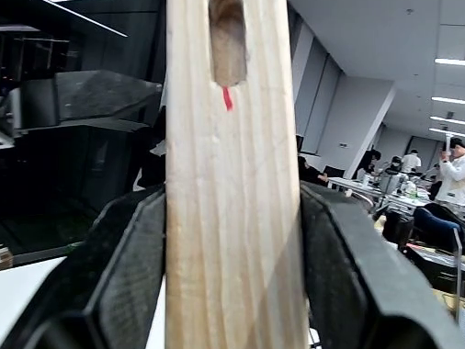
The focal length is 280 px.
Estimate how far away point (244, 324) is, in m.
0.078
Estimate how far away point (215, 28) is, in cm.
9.7
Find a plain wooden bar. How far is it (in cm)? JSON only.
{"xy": [237, 320], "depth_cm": 7.8}
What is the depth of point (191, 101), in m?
0.088
